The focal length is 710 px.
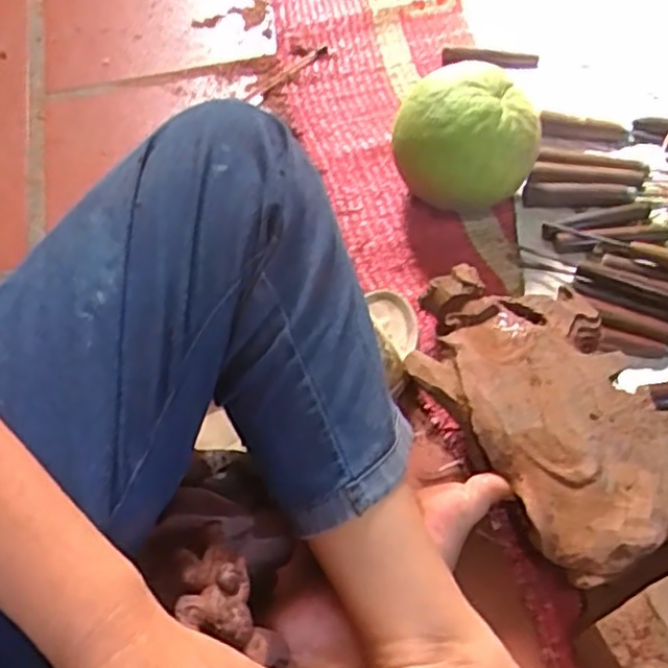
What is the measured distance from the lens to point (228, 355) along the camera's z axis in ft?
1.45

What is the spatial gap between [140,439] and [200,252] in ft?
0.38

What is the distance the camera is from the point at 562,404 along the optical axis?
0.50 metres

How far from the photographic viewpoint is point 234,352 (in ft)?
1.44

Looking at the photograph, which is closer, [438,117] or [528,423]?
[528,423]

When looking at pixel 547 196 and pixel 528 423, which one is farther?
pixel 547 196

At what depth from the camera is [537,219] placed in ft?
2.29

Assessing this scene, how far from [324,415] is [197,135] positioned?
0.619ft

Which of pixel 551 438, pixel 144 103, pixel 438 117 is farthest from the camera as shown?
pixel 144 103

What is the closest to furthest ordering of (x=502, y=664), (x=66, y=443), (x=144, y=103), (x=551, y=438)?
(x=66, y=443) < (x=502, y=664) < (x=551, y=438) < (x=144, y=103)

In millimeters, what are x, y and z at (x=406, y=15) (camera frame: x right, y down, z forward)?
(93, -409, 910)

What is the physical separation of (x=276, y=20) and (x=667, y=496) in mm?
747

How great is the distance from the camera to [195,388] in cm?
42.5

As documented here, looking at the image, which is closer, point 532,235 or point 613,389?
point 613,389

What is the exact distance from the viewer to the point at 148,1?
96.4cm

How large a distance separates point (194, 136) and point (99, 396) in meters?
0.17

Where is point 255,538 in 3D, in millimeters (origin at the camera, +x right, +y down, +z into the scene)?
(-53, 136, 474)

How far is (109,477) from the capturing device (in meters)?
0.38

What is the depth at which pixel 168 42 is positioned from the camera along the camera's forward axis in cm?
90.8

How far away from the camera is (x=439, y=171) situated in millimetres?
634

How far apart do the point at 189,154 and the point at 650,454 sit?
1.160ft

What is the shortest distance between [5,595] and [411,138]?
19.52 inches

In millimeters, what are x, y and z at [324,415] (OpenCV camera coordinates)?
(-6, 49, 427)
